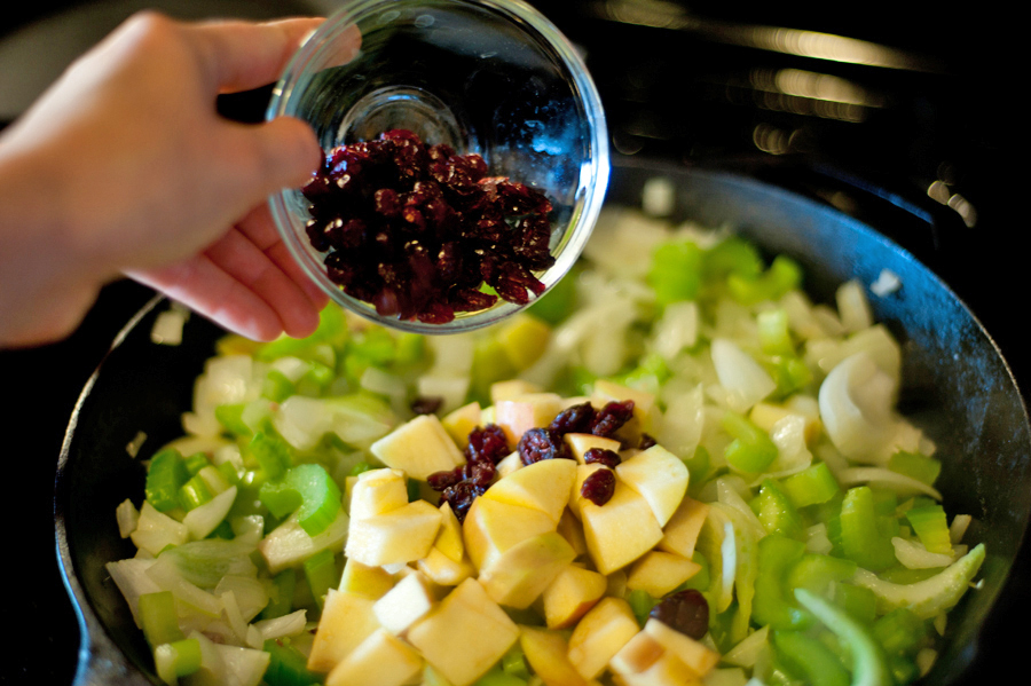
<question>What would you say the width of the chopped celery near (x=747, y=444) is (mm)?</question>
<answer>14</answer>
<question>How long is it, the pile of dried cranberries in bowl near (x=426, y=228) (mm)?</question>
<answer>66</answer>
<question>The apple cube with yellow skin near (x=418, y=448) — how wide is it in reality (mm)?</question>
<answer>18</answer>
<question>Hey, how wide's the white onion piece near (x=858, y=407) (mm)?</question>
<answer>22</answer>
